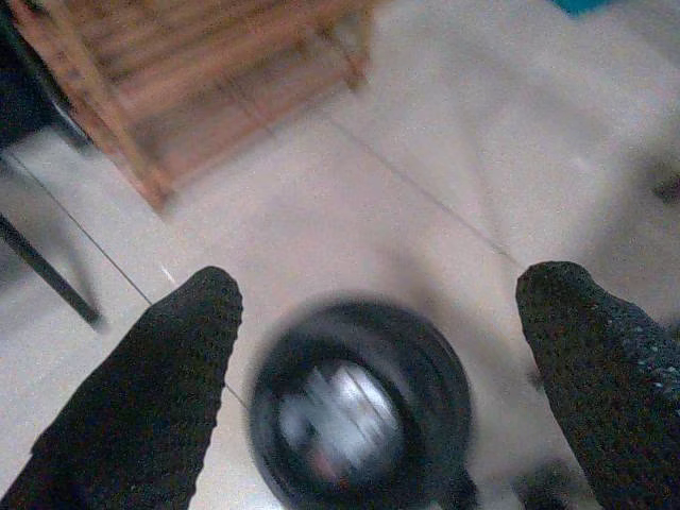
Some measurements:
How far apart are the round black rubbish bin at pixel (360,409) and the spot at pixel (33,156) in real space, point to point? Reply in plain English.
Estimated: 781 mm.
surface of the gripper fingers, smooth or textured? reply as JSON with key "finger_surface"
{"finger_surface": "textured"}
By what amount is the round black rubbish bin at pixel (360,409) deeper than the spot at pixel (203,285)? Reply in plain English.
Just about 593 mm.
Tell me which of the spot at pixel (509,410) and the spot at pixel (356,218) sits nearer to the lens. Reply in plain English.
The spot at pixel (509,410) sits closer.
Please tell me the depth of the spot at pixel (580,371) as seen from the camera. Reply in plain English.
It's 76 mm away.
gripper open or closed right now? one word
Open
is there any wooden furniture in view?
Yes, there's a slatted wooden piece at the top left.
